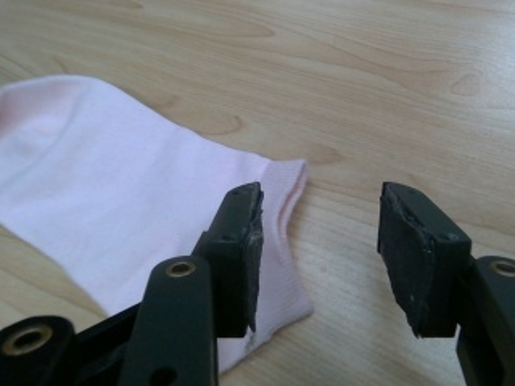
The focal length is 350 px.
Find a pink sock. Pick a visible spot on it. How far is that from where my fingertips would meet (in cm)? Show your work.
Where the fingertips would meet: at (321, 219), depth ≈ 11.2 cm
Pink sock: at (102, 180), depth ≈ 15.9 cm
Forward = object depth − fingertip depth = 15.9 − 11.2 = 4.7 cm
Right of the fingertips ≈ -9.6 cm
Down from the fingertips ≈ -1.4 cm
Distance = √(forward² + right² + down²) = √(4.7² + (-9.6)² + (-1.4)²) = 10.8 cm
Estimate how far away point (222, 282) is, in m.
0.073
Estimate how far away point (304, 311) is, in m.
0.121
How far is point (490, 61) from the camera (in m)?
0.160
